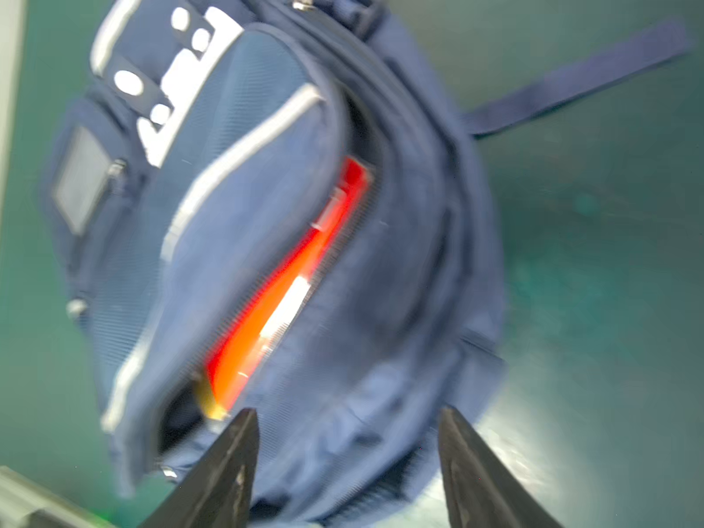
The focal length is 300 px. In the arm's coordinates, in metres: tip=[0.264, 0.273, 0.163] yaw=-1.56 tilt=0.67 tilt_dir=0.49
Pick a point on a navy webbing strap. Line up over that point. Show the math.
Navy webbing strap: at (663, 41)
Spot straight below the gripper: (400, 354)
Error right in the image ≈ 0.177 m
Error up in the image ≈ 0.201 m
Image right, in the arm's axes = (cos(yaw), sin(yaw)) = (cos(-1.56), sin(-1.56)) = (0.011, -1.000)
Image up, in the arm's axes = (-sin(yaw), cos(yaw)) = (1.000, 0.011)
Move = error right × image right + error up × image up = 0.177 × (0.011, -1.000) + 0.201 × (1.000, 0.011) = (0.203, -0.175) m
Target = tip + move = (0.264, 0.273) + (0.203, -0.175) = (0.467, 0.098) m
Distance to move = √(0.203² + (-0.175)²) = 0.268 m
Lined up to begin with (within 0.02 m)? 0.268 ≥ 0.02, so no
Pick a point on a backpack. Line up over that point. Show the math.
Backpack: at (193, 248)
Spot straight below the gripper: (400, 354)
Error right in the image ≈ -0.079 m
Error up in the image ≈ 0.062 m
Image right, in the arm's axes = (cos(yaw), sin(yaw)) = (cos(-1.56), sin(-1.56)) = (0.011, -1.000)
Image up, in the arm's axes = (-sin(yaw), cos(yaw)) = (1.000, 0.011)
Move = error right × image right + error up × image up = -0.079 × (0.011, -1.000) + 0.062 × (1.000, 0.011) = (0.061, 0.080) m
Target = tip + move = (0.264, 0.273) + (0.061, 0.080) = (0.325, 0.353) m
Distance to move = √(0.061² + 0.080²) = 0.101 m
Lined up to begin with (within 0.02 m)? 0.101 ≥ 0.02, so no
